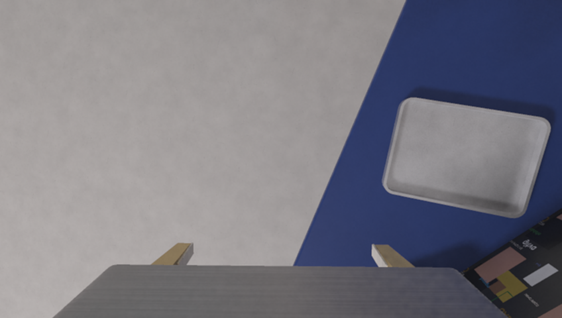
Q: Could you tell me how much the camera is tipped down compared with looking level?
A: 77 degrees
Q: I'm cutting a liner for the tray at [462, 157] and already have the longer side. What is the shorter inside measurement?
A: 3 inches
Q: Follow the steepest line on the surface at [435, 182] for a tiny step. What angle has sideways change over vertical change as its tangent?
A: 90 degrees
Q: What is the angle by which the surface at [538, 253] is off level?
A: 90 degrees
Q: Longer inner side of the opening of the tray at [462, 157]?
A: 5 inches
